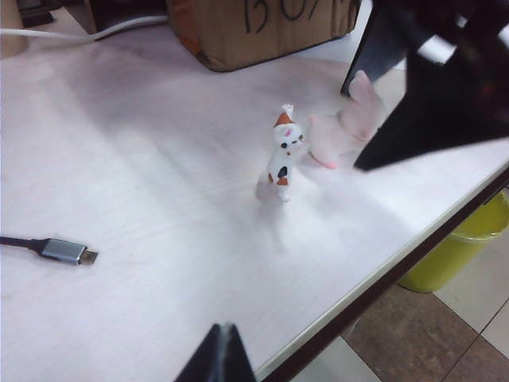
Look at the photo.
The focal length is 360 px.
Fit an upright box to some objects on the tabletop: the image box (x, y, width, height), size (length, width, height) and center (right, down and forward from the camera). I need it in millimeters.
- white cat figurine: [264, 103, 45, 99]; [31, 23, 51]; [22, -22, 235] mm

